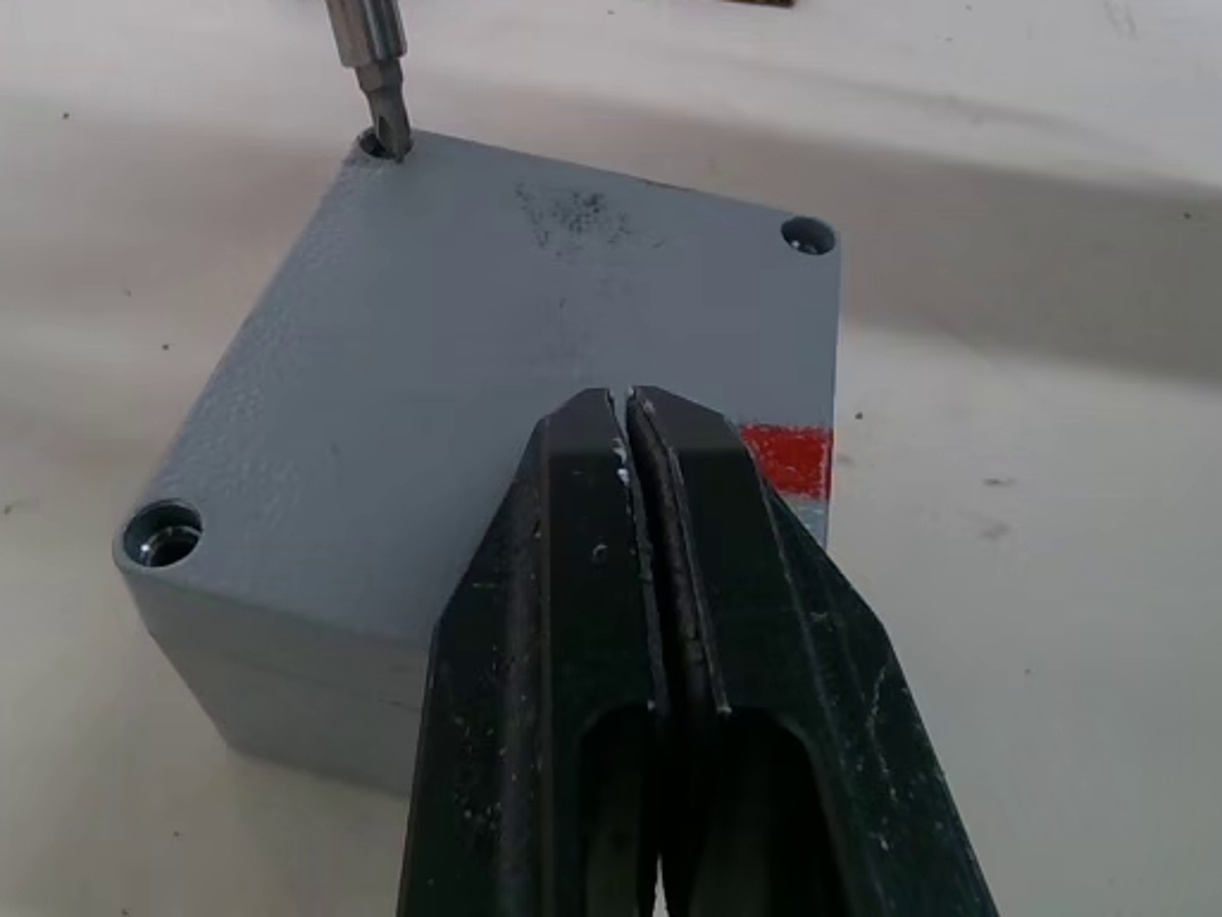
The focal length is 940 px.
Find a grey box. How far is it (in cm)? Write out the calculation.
Location: (470, 284)
Opposite edges: (163, 649), (713, 197)
Span in pixels = sqrt((713 - 163)^2 + (649 - 197)^2) = 712 px
Actual span ≈ 9.2 cm
Depth = focal length * actual span / span in pixels = 940 * 9.2 / 712 = 12.1 cm
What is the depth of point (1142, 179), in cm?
24.1
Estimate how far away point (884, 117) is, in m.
0.247
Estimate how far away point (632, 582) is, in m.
0.064
